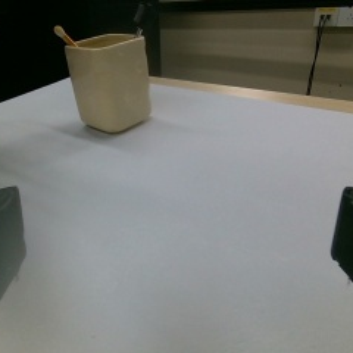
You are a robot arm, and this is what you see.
Jaw opening for the cup located at [109, 81]?
I'd put it at 0.098 metres.
